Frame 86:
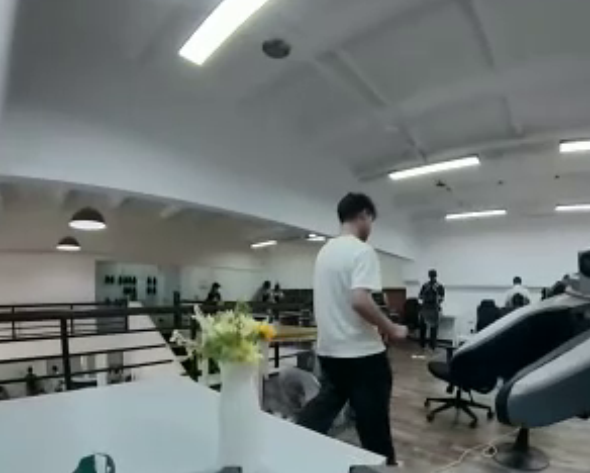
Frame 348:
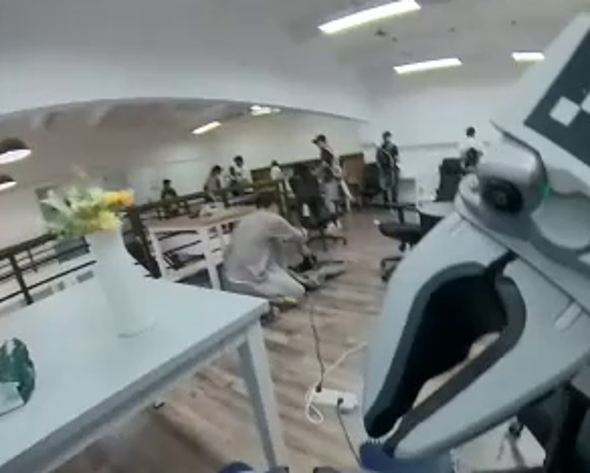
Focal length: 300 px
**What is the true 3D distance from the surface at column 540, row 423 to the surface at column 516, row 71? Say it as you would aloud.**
Six hundred eighty-five centimetres.

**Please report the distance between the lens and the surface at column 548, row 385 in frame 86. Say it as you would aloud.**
Ten centimetres.

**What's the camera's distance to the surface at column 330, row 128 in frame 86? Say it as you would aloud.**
Four hundred fifty-one centimetres.

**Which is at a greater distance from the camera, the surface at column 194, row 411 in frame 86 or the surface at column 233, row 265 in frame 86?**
The surface at column 233, row 265 in frame 86.

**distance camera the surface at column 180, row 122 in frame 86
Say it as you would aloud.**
Three hundred forty-three centimetres.

